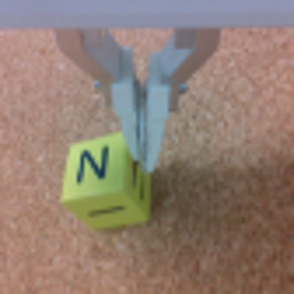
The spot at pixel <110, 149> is 3 cm above the table.
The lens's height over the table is 17 cm.
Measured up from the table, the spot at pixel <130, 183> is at 3 cm.
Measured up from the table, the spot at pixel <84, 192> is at 3 cm.
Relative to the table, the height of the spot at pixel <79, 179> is 3 cm.
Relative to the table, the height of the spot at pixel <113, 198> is 3 cm.
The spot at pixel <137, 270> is 0 cm above the table.
